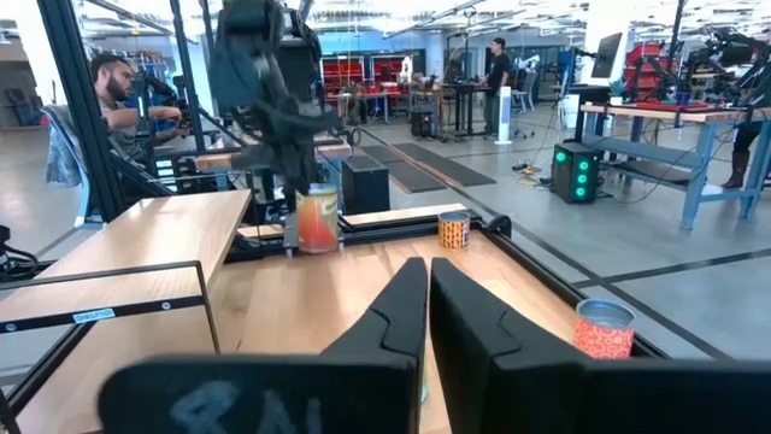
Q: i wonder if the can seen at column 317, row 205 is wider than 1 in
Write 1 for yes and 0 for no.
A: 1
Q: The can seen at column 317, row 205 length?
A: It measures roughly 14.1 cm.
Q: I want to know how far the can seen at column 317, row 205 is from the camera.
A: Depth: 76.4 cm.
